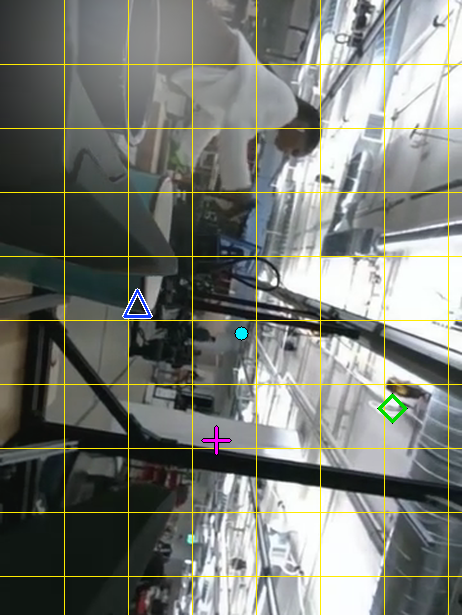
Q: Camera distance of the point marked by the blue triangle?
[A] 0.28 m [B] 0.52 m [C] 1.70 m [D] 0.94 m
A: [A] 0.28 m
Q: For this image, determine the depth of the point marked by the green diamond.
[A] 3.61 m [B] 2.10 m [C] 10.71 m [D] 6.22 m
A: [A] 3.61 m
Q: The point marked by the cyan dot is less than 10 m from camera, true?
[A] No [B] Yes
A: [B] Yes
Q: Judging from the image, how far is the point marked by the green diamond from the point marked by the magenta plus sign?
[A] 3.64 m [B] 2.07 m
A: [B] 2.07 m
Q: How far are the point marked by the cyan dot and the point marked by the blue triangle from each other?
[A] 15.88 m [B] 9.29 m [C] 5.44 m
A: [C] 5.44 m
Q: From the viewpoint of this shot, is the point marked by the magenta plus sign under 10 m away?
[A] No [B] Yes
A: [B] Yes
